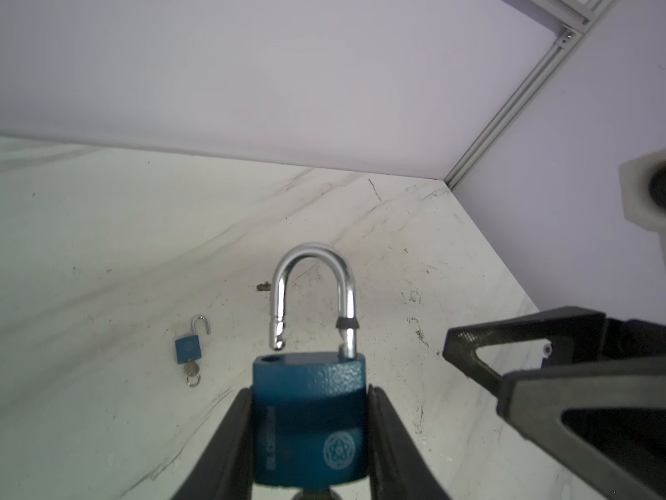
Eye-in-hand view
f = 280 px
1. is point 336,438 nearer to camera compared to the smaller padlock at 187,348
Yep
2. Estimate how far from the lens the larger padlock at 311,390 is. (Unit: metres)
0.087 metres
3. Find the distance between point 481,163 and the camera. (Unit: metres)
0.783 metres
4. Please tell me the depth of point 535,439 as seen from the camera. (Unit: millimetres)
97 millimetres
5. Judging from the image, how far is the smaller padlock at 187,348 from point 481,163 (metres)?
0.802 metres
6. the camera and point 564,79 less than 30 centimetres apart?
Nope
